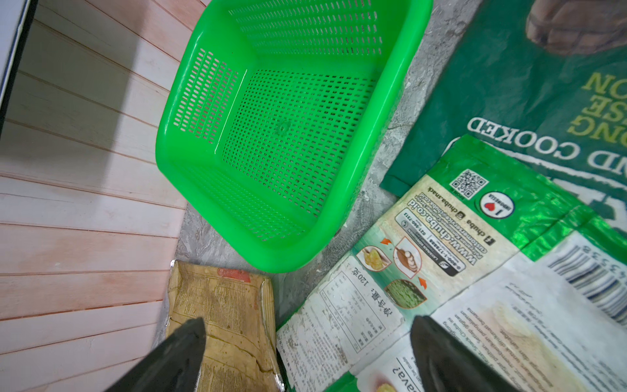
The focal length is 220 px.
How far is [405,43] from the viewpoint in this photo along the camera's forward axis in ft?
0.471

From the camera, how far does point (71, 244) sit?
0.373 metres

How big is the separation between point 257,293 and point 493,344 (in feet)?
0.754

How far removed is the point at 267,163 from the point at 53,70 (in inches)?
13.87

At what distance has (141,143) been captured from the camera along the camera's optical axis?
0.425 m

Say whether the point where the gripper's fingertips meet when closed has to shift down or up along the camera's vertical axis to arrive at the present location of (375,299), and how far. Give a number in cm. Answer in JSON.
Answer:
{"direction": "down", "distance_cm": 4.0}

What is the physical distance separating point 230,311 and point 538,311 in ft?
1.084

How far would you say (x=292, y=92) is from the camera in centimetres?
32.8

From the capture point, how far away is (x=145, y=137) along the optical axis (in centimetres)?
42.8

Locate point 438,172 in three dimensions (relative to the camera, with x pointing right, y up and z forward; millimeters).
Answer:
(113, 22, 192)

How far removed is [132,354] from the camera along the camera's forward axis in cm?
45.9

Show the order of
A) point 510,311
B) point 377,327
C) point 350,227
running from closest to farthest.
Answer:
point 510,311 < point 377,327 < point 350,227

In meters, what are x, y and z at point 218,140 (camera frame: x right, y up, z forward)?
(-0.168, 0.103, 0.411)

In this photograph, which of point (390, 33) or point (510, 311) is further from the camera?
point (390, 33)

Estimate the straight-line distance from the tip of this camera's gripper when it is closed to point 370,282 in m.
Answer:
0.140

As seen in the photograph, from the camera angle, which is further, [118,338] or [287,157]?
[118,338]

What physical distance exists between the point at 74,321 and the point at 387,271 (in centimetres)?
54.0

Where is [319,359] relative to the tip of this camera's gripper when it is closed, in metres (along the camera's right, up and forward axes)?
(0.011, -0.105, 0.132)

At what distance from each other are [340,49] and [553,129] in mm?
211

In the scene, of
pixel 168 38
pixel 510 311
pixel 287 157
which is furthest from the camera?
pixel 168 38

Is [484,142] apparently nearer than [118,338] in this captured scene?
Yes

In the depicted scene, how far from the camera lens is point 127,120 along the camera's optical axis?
1.329 feet

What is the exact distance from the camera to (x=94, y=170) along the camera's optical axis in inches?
15.01

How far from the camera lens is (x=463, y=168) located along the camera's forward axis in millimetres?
181

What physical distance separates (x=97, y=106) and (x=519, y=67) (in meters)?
0.567

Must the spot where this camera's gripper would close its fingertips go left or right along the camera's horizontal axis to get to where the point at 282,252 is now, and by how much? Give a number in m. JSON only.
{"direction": "left", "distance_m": 0.021}

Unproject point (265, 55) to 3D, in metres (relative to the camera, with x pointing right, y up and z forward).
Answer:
(-0.072, 0.223, 0.364)
